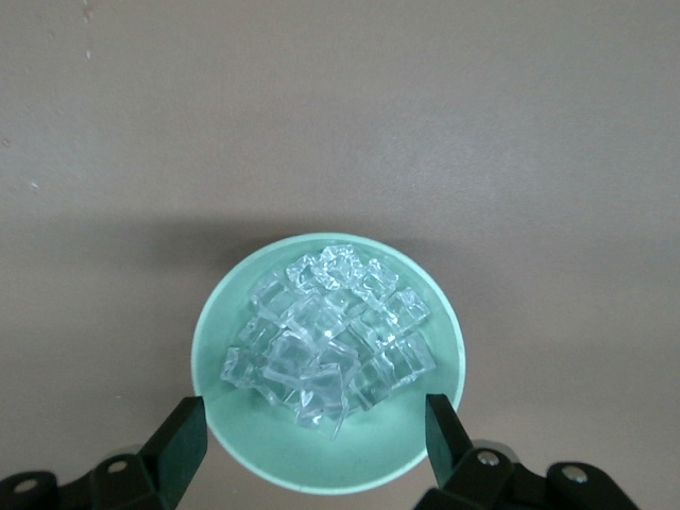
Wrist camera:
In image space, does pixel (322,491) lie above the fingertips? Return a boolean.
false
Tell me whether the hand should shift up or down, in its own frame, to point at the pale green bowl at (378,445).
down
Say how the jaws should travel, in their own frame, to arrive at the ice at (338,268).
0.4 inches right, then 1.9 inches up, then 2.3 inches forward
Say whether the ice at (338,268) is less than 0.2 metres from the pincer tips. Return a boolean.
true
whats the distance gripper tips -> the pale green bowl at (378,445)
about 2.9 inches
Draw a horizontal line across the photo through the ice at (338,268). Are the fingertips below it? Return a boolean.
true
